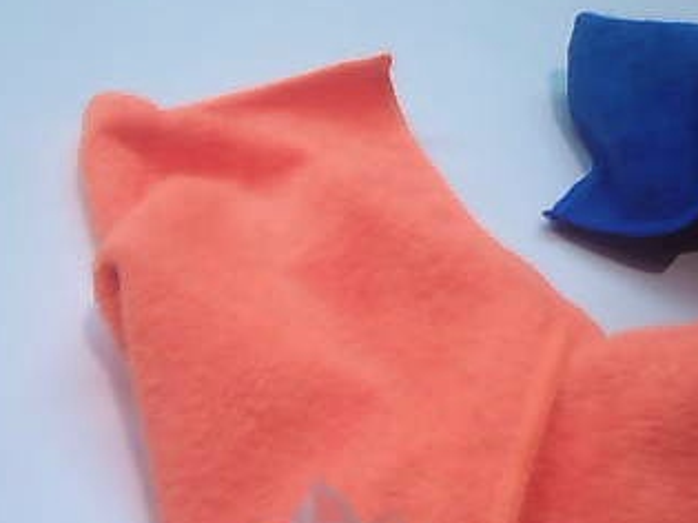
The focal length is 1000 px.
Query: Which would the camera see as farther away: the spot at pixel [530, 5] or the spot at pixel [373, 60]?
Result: spot at pixel [530, 5]
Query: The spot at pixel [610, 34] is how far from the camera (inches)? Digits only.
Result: 15.6
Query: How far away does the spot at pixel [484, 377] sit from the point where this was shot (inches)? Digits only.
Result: 9.4
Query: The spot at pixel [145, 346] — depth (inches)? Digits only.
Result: 9.8
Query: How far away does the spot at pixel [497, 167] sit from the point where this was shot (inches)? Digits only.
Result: 15.1
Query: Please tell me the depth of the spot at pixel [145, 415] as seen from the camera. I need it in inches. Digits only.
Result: 9.6
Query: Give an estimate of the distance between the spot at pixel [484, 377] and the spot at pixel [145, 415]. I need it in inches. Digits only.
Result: 3.2
